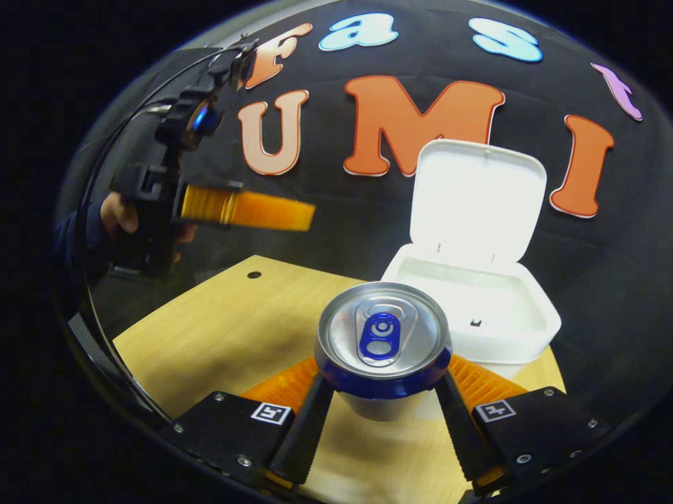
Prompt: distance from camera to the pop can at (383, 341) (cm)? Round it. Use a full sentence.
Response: From the lens, the pop can at (383, 341) is about 9 cm away.

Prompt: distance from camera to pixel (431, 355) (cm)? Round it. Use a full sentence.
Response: From the lens, pixel (431, 355) is about 8 cm away.

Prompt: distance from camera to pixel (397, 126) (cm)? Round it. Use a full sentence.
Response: From the lens, pixel (397, 126) is about 40 cm away.

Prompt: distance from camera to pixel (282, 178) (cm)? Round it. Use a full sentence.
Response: From the lens, pixel (282, 178) is about 64 cm away.

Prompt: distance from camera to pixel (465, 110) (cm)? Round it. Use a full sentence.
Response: From the lens, pixel (465, 110) is about 31 cm away.

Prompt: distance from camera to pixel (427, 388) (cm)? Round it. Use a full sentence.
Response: From the lens, pixel (427, 388) is about 8 cm away.

